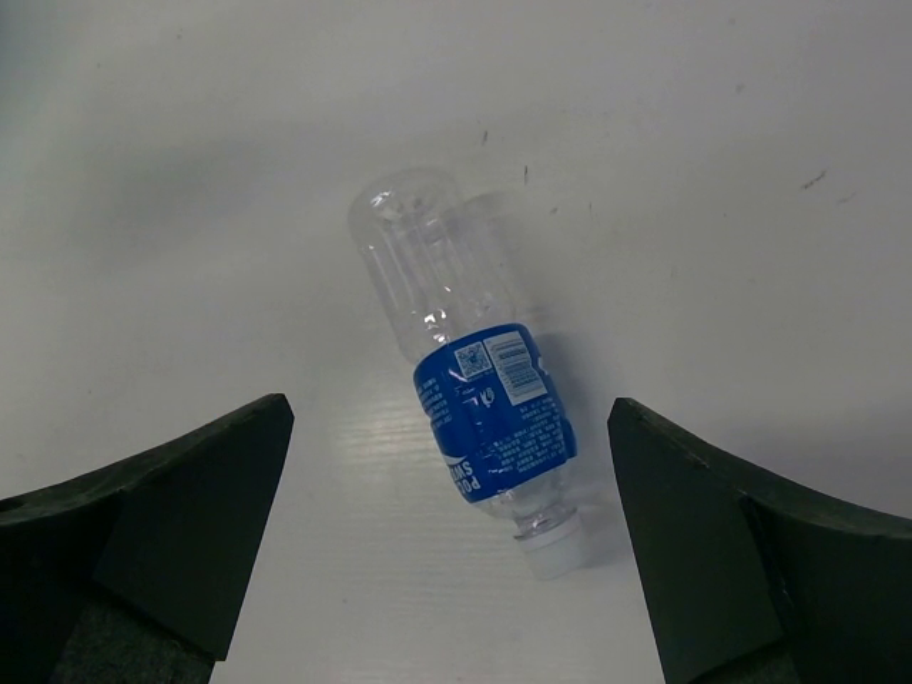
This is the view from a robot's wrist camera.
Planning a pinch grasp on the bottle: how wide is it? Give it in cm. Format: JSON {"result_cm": 6.0}
